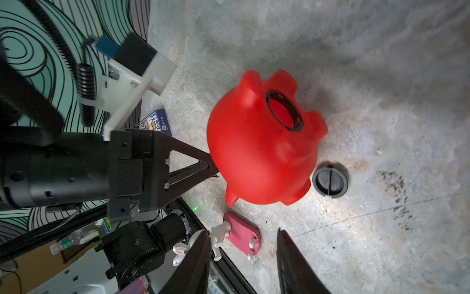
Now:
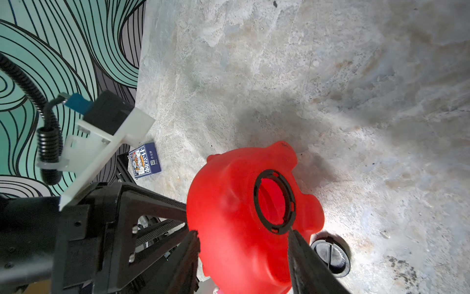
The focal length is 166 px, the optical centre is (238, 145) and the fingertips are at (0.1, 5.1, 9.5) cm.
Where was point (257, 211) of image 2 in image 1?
[271, 113]
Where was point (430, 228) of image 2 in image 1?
[415, 138]
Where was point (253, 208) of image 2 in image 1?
[268, 109]
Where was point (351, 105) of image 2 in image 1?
[350, 38]
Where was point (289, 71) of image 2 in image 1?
[294, 16]
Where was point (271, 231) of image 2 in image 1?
[283, 126]
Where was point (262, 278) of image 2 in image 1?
[286, 159]
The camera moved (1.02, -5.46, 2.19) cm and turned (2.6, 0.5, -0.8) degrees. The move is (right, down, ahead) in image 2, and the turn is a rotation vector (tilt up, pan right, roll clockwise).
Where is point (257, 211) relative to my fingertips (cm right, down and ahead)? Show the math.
Match in image 1: (271, 113)
Lens distortion: small
Corrected for the turn = (271, 113) rotated by (-2.6, -0.5, 0.8) degrees = (270, 121)
Parallax in y = 121 - 211 = -90 px
Pixels from centre = 121 - 145 = -24 px
Depth = (focal length × move down - pixels from centre × move ahead) / parallax = (166 × (-5.46) - (-24) × 2.19) / (-90) = (-906.36 - (-52.56)) / (-90) = -853.8 / (-90) = 9.5 cm
Right of the camera ≈ 1.1 cm
Down from the camera ≈ 3.6 cm
From the fingertips = (right, down, depth) - fingertips = (1.1, 3.6, 9.5) - (0.1, 5.1, 9.5) = (1.0, -1.5, 0.0) cm
Between the fingers? maybe
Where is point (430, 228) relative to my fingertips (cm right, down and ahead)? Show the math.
Match in image 1: (415, 138)
Lens distortion: small
Corrected for the turn = (415, 138) rotated by (-2.6, -0.5, 0.8) degrees = (412, 148)
Parallax in y = 148 - 228 = -80 px
Pixels from centre = 148 - 145 = 3 px
Depth = (focal length × move down - pixels from centre × move ahead) / parallax = (166 × (-5.46) - 3 × 2.19) / (-80) = (-906.36 - 6.57) / (-80) = -912.93 / (-80) = 11.4 cm
Right of the camera ≈ 13.2 cm
Down from the camera ≈ 5.4 cm
From the fingertips = (right, down, depth) - fingertips = (13.2, 5.4, 11.4) - (0.1, 5.1, 9.5) = (13.1, 0.3, 1.9) cm
Between the fingers? no
